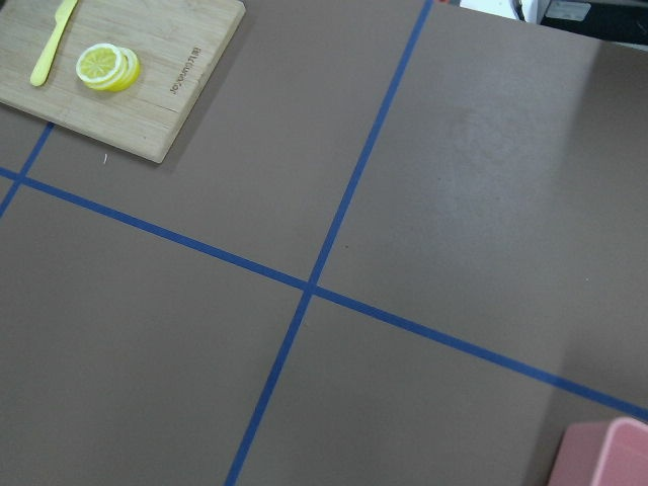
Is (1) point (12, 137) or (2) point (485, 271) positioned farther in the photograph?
(1) point (12, 137)

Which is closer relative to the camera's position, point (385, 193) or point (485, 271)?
point (485, 271)

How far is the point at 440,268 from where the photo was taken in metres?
0.497

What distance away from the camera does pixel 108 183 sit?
0.564 metres

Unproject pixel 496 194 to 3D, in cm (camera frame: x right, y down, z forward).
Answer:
(18.8, -5.1, 51.4)

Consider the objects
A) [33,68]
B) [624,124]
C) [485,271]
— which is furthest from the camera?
[33,68]

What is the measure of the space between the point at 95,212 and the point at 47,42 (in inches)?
10.12

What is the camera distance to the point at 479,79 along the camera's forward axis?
1.825 feet

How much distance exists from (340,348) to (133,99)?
393 mm

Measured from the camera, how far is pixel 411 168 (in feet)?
1.747

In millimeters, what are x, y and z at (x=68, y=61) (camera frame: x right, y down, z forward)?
(-333, -233, 604)

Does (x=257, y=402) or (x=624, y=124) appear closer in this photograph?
(x=257, y=402)

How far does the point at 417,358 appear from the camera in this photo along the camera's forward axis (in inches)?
18.61

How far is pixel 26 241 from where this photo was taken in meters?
0.553

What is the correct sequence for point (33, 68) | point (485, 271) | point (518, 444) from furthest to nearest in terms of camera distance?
point (33, 68) > point (485, 271) > point (518, 444)

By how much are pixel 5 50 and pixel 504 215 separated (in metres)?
0.671

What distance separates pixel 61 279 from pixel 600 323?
58.2 cm

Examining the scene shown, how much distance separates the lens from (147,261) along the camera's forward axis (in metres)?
0.531

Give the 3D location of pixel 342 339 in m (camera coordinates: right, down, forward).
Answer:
(0.018, 0.102, 0.485)

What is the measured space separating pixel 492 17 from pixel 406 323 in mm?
394

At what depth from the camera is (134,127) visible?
0.566 metres

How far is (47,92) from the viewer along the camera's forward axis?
594 mm

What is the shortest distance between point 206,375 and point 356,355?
6.24 inches
